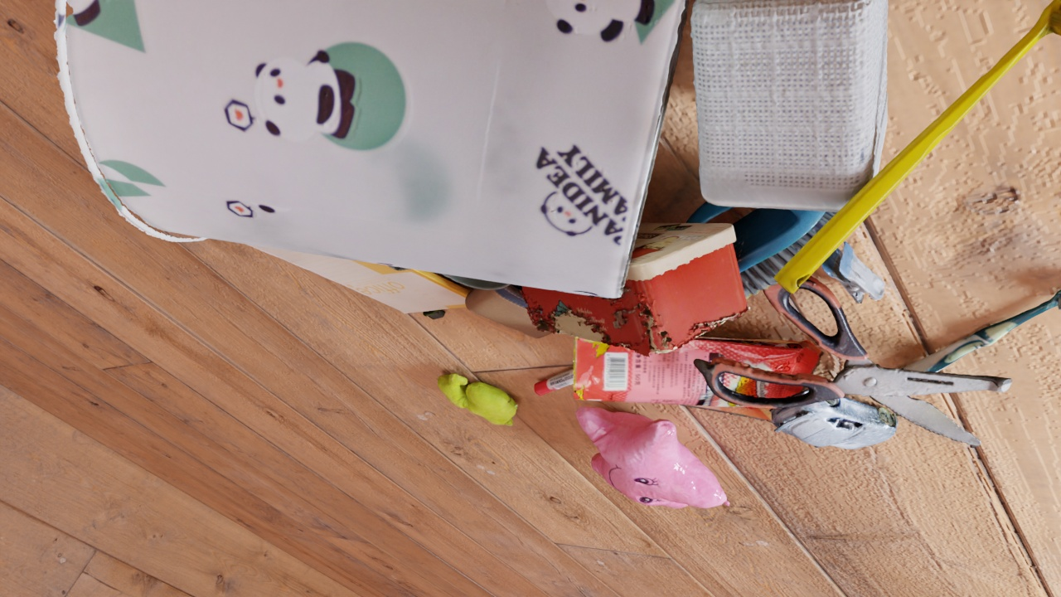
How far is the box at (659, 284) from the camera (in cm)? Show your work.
Edge pixels: (537, 328), (733, 228)
Physical span ≈ 15.5 cm
Apparent span = √((733 − 537)² + (328 − 228)²) = 220 px
Focal length ≈ 760 px
Depth = focal length × physical span / apparent span = 760 × 15.5 / 220 = 53.5 cm
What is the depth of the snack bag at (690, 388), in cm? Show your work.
Edge pixels: (574, 363), (813, 371)
Physical span ≈ 21.4 cm
Apparent span = √((813 − 574)² + (371 − 363)²) = 239 px
Depth = focal length × physical span / apparent span = 760 × 21.4 / 239 = 68.1 cm
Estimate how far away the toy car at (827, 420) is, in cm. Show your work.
Edge pixels: (772, 417), (896, 427)
Physical span ≈ 10.8 cm
Apparent span = √((896 − 772)² + (427 − 417)²) = 124 px
Depth = focal length × physical span / apparent span = 760 × 10.8 / 124 = 66.2 cm
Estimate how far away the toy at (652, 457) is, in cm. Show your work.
Edge pixels: (577, 410), (726, 504)
Physical span ≈ 19.4 cm
Apparent span = √((726 − 577)² + (504 − 410)²) = 176 px
Depth = focal length × physical span / apparent span = 760 × 19.4 / 176 = 83.8 cm
